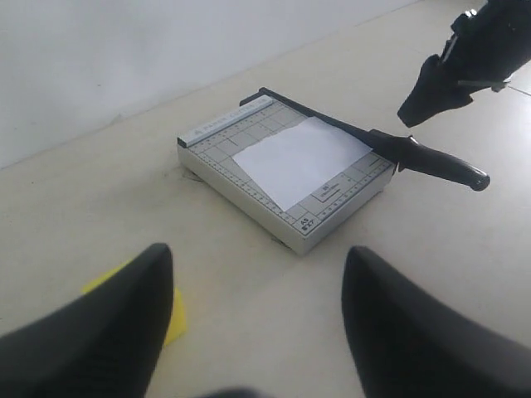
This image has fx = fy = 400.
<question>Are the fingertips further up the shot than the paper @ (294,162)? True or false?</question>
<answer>False.</answer>
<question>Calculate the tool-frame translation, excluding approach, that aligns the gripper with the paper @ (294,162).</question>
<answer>Right: 4.9 cm / down: 8.5 cm.</answer>
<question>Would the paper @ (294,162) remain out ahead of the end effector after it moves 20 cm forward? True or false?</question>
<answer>True.</answer>
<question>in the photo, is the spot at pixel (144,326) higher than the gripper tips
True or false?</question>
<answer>False.</answer>
